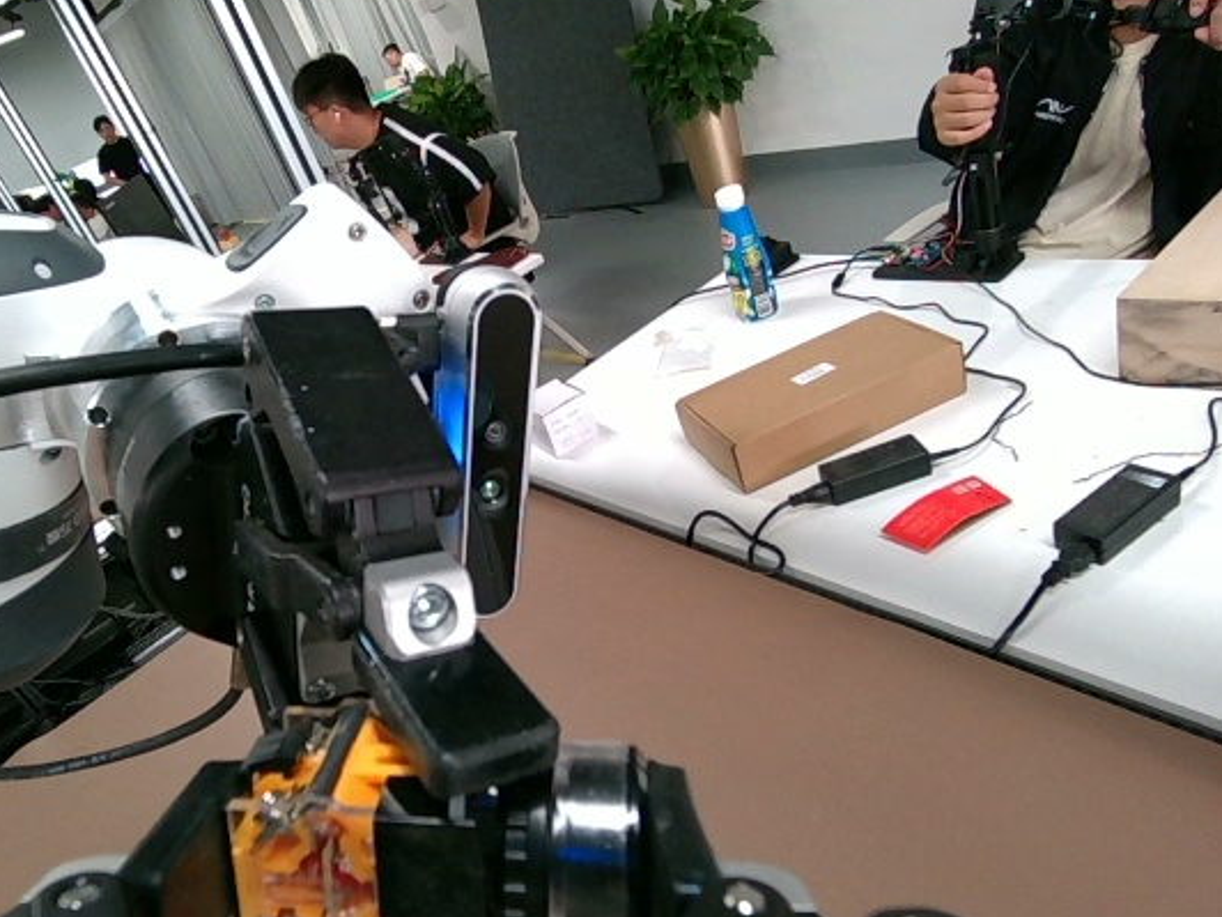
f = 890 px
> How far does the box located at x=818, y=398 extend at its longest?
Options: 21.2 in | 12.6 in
12.6 in
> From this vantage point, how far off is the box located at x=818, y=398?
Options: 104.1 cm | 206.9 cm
104.1 cm
